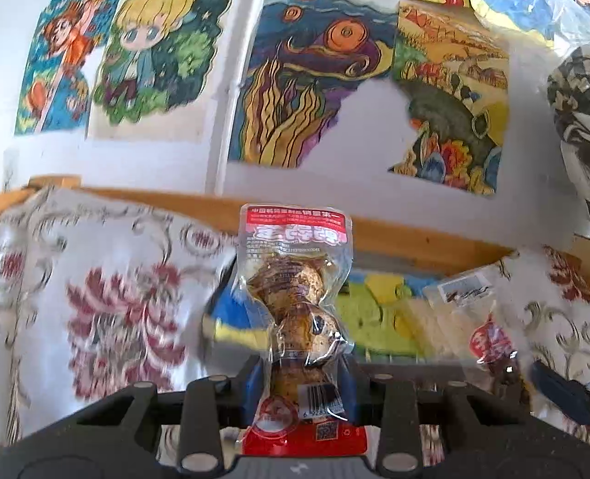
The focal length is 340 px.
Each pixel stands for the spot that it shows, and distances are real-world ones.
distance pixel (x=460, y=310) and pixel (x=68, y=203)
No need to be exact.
48 cm
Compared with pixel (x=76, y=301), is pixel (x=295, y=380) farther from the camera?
No
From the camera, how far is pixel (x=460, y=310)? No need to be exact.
Depth: 18 cm.
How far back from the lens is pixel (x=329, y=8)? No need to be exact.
Its depth is about 55 cm.
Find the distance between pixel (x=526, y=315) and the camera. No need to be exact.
Roughly 41 cm from the viewpoint.
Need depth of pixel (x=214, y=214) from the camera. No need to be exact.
The depth is 56 cm.
